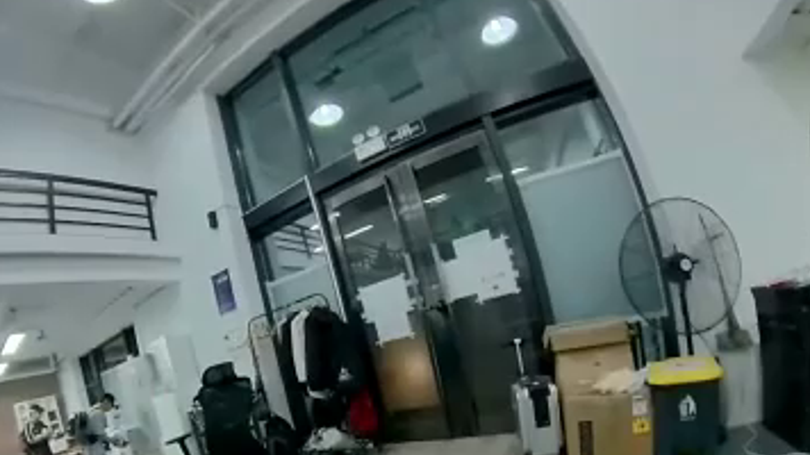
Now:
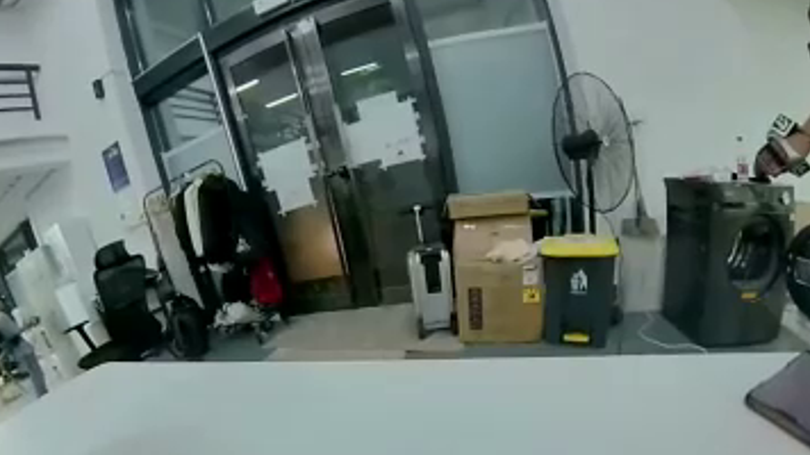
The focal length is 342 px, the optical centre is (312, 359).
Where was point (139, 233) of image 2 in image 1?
[241, 354]
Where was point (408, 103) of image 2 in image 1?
[501, 240]
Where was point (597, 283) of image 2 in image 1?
[705, 407]
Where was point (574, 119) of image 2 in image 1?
[659, 242]
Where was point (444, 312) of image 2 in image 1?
[553, 446]
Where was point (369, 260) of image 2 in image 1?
[467, 390]
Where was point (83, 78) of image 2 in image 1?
[198, 208]
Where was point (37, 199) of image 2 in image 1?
[145, 310]
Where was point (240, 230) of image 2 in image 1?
[342, 361]
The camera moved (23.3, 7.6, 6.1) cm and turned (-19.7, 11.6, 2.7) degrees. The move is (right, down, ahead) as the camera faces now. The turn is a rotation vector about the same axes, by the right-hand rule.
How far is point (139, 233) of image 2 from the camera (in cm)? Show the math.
Same point in image 1: (241, 354)
Lens distortion: too large to triangulate
Depth ~ 306.5 cm
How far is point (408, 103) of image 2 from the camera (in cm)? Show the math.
Same point in image 1: (501, 240)
Lens distortion: too large to triangulate
Depth ~ 207.6 cm
